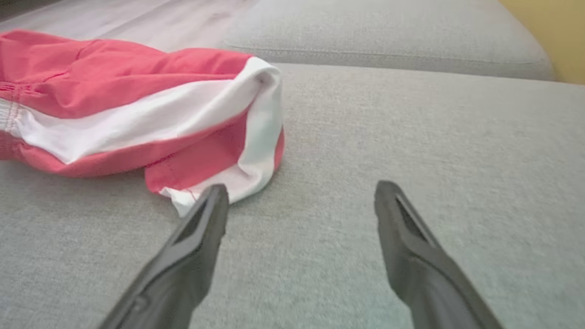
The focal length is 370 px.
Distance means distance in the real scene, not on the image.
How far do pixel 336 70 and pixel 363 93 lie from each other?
0.082 meters

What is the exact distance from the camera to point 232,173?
0.705 ft

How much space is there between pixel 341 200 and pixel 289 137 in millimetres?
73

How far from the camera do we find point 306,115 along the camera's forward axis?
0.291m

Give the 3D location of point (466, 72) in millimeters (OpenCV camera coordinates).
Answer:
(259, -137, 541)

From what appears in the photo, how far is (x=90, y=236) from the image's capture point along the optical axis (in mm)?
197

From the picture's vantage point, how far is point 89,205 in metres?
0.214

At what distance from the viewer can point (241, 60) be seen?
214mm

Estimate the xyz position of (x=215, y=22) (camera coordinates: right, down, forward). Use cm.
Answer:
(-40.5, -74.8, 192.6)

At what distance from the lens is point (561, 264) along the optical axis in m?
0.178

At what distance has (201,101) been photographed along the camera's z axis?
207mm

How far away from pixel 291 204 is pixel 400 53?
42.5 centimetres

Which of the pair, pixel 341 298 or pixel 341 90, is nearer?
pixel 341 298

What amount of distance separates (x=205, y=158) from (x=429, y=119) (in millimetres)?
180

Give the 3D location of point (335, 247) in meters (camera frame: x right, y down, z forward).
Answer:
(0.022, 0.043, 0.187)

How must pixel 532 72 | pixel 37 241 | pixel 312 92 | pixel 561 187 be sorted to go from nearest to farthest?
pixel 37 241 → pixel 561 187 → pixel 312 92 → pixel 532 72

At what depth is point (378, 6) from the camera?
65.0 centimetres

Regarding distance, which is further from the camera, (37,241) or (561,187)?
(561,187)

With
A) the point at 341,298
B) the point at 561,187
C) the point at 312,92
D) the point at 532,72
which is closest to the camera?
the point at 341,298

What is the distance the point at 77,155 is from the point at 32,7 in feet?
9.150

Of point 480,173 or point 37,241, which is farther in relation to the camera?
point 480,173

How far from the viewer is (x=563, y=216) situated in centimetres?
20.3
